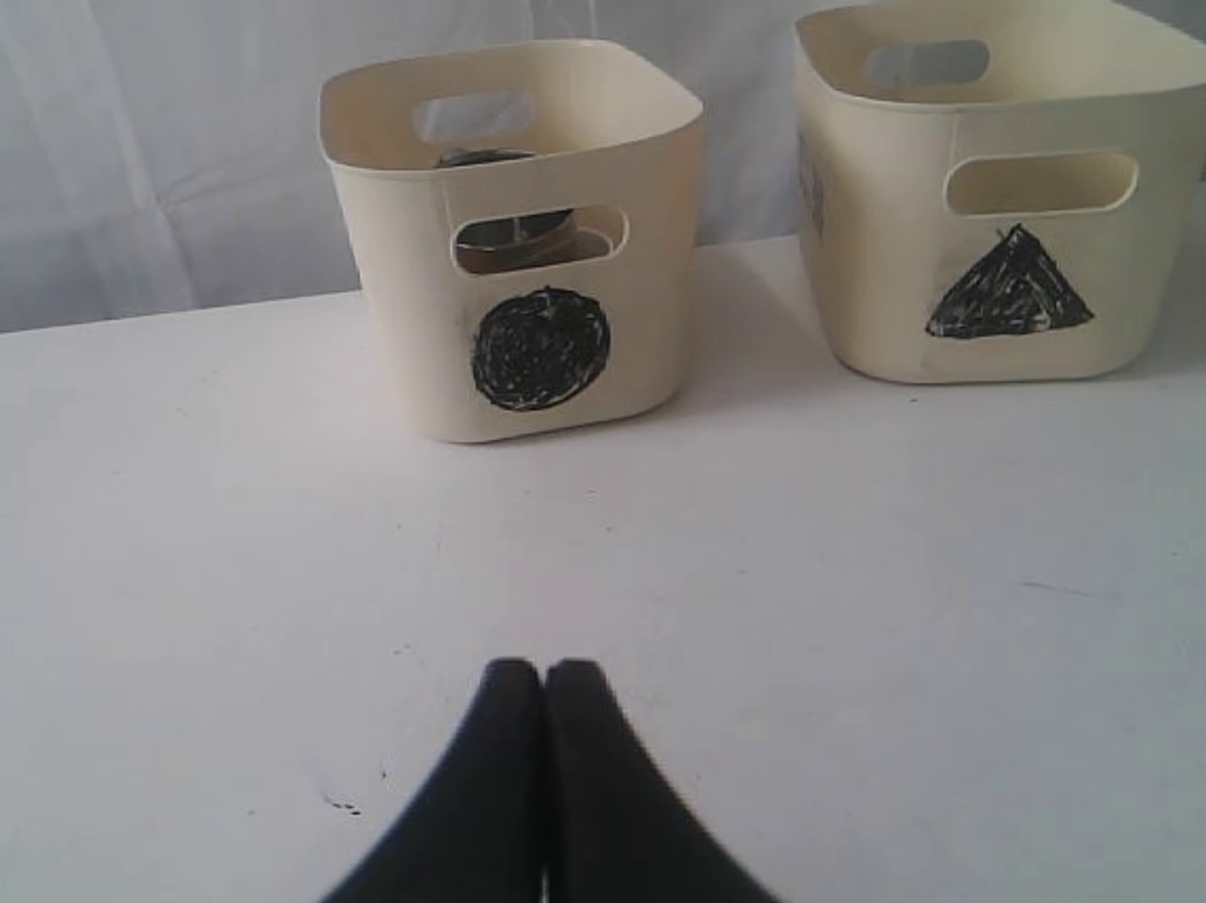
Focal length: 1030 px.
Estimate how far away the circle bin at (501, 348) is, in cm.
47.6
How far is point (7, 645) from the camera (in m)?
0.43
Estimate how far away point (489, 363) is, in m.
0.49
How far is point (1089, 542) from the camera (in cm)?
41.9
